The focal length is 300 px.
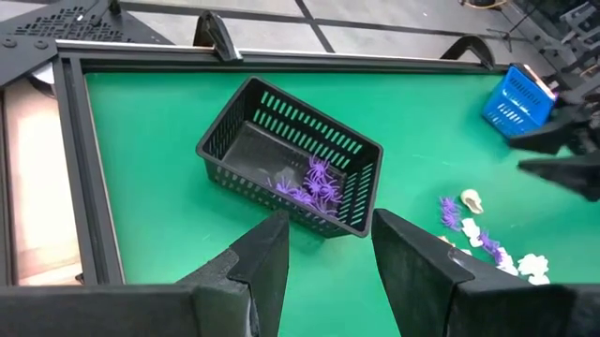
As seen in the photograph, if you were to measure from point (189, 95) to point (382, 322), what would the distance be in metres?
0.288

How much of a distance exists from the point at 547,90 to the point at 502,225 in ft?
1.899

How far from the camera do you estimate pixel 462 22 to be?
357.8 centimetres

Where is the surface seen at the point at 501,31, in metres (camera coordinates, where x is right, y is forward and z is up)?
(2.707, 4.099, 1.929)

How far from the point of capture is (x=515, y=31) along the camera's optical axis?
4.356 meters

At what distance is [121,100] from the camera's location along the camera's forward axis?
0.905 ft

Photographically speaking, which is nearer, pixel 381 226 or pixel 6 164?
pixel 381 226

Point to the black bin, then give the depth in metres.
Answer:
(292, 154), 0.326 metres

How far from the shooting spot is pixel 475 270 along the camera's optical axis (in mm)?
63

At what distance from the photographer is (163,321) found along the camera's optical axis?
0.036m

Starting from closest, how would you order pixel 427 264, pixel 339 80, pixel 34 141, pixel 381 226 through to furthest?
pixel 427 264
pixel 381 226
pixel 34 141
pixel 339 80

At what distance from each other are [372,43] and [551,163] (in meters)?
2.249

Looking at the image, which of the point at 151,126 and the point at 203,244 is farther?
the point at 151,126

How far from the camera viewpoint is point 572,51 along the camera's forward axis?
4.006m

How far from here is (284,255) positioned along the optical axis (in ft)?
0.304

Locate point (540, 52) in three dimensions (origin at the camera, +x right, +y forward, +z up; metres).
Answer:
(3.434, 4.337, 1.730)

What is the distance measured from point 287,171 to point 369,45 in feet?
7.463

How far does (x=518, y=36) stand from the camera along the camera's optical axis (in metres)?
4.323
